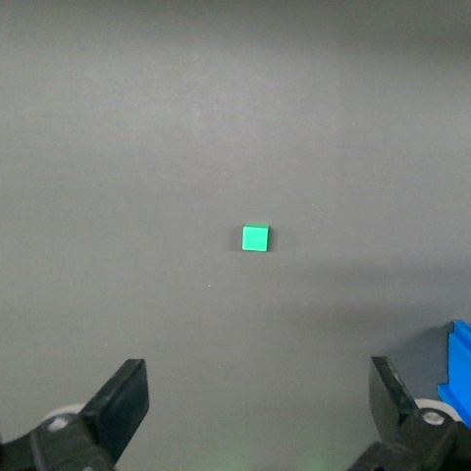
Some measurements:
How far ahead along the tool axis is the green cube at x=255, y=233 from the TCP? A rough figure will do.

17 in

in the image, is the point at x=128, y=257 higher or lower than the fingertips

higher

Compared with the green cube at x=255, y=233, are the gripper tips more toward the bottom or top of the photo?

bottom

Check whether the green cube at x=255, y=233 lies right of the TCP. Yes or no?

no

